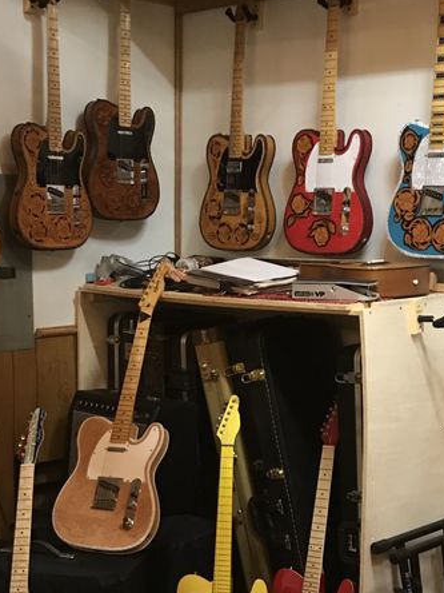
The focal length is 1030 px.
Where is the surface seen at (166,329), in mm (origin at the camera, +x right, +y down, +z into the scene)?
(-194, 114, 3551)

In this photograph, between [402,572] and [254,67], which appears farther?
[254,67]

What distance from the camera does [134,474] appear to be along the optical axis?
302 cm

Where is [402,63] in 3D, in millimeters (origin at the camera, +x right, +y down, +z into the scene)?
(542, -703, 3213)

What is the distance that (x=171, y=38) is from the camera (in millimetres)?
3822

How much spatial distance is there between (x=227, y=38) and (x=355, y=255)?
947 millimetres

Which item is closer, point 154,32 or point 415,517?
point 415,517

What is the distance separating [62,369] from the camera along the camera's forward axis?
3500 millimetres

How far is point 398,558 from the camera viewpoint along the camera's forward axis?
9.05 ft

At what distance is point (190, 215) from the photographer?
3805 mm

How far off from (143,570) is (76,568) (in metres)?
0.20

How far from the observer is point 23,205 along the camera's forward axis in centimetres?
321

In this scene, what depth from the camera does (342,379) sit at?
9.62 ft

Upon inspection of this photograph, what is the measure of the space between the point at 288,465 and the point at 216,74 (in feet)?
4.76

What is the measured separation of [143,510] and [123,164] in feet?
3.93

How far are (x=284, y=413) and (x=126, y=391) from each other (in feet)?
1.60

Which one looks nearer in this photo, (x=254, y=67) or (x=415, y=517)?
(x=415, y=517)

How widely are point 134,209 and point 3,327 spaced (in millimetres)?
606

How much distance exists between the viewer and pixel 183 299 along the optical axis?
3153 millimetres

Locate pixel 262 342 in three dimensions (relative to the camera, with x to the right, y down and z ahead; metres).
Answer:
(0.12, 0.14, 3.13)

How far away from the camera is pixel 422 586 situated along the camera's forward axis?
298 centimetres
